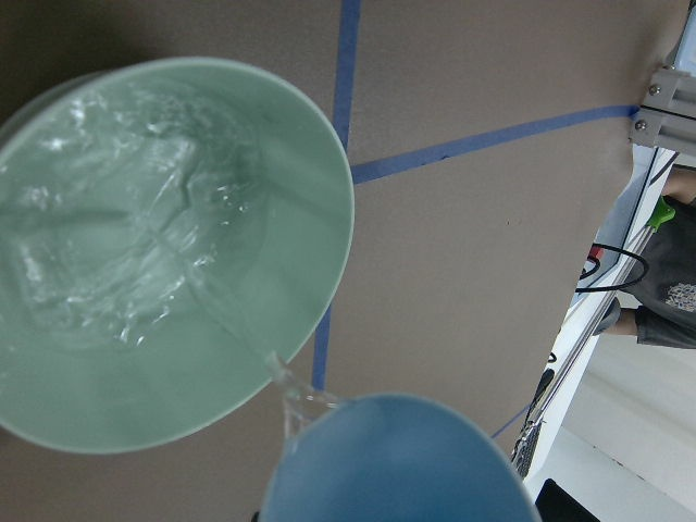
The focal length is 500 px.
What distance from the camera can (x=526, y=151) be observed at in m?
0.354

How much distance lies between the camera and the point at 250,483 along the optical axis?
0.294 m

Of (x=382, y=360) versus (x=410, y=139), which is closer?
(x=410, y=139)

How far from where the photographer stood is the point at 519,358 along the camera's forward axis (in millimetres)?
549

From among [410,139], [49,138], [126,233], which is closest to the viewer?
[49,138]

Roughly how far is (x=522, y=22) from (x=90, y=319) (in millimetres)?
268

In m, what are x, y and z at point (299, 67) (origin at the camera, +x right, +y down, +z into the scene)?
(-0.019, -0.074, 0.194)

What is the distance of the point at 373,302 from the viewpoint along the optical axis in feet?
0.992

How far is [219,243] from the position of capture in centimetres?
19.7

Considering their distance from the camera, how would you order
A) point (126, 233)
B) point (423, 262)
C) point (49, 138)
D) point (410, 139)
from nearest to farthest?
point (49, 138), point (126, 233), point (410, 139), point (423, 262)

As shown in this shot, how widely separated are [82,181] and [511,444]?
686mm

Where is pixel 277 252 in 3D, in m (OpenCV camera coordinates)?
(-0.027, -0.002, 0.196)

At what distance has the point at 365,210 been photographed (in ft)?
0.851

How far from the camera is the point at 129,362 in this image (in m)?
0.176

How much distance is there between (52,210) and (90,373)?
54 millimetres

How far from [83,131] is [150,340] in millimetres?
78

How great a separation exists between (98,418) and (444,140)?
216 mm

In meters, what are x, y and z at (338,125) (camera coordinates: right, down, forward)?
(-0.004, -0.059, 0.221)

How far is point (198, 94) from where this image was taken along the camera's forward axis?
0.156 m

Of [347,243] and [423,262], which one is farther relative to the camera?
[423,262]

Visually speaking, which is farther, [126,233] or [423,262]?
[423,262]

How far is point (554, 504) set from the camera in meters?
0.876

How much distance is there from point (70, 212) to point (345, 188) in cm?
8.7
